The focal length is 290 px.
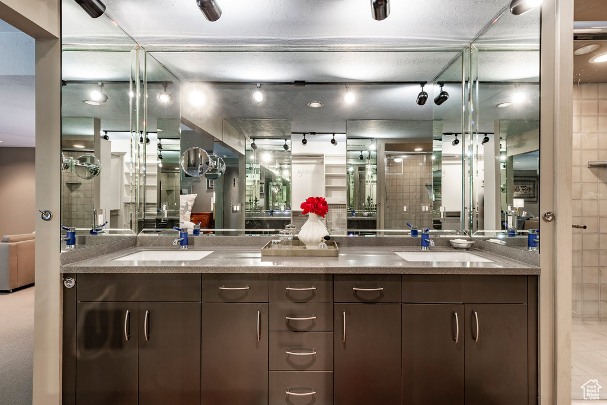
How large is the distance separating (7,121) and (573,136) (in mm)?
6914

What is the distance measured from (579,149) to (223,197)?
8.32 ft

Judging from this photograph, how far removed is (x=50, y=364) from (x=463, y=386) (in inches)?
91.6

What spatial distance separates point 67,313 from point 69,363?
276mm

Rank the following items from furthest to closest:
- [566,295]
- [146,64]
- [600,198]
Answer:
[146,64] > [600,198] > [566,295]

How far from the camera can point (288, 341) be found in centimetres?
163

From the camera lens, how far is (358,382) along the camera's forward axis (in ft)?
5.33

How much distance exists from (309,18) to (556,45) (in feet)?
4.76

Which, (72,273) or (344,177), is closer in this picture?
(72,273)

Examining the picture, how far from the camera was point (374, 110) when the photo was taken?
8.06 feet

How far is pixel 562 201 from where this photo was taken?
161 cm

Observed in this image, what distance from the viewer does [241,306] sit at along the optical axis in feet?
5.39

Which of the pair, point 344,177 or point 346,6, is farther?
point 344,177

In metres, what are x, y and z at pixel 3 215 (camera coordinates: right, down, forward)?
(-6.57, 0.29, 6.36)

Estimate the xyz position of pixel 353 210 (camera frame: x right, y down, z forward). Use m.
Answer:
(0.42, 0.07, 2.43)

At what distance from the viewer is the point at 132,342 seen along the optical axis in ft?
5.38

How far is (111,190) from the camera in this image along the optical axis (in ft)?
7.22

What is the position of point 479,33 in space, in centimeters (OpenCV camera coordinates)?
(128, -123, 212)

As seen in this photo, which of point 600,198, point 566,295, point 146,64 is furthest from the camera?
point 146,64

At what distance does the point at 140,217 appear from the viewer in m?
2.41

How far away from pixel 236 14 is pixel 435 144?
1778 mm

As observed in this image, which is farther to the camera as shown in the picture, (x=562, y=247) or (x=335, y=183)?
(x=335, y=183)

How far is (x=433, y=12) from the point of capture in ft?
6.10
